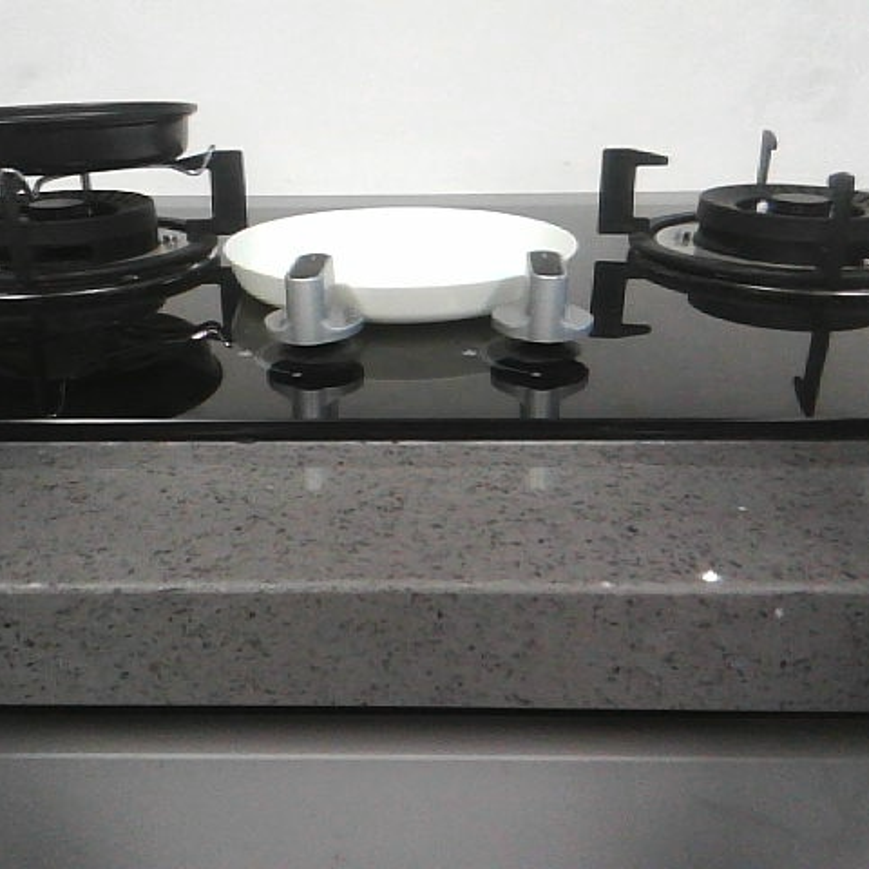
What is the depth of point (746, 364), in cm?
83.8
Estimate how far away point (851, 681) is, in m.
0.240
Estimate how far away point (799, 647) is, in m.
0.236
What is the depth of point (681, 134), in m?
0.766
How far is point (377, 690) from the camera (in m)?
0.244
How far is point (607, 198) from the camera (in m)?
0.530
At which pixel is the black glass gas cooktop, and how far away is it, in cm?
(692, 375), 84.4 cm
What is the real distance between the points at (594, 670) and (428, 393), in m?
0.630
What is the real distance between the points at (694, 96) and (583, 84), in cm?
9.5
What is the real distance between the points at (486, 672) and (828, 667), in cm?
9.1
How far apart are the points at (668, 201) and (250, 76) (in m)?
0.377
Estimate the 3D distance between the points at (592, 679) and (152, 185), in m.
0.676
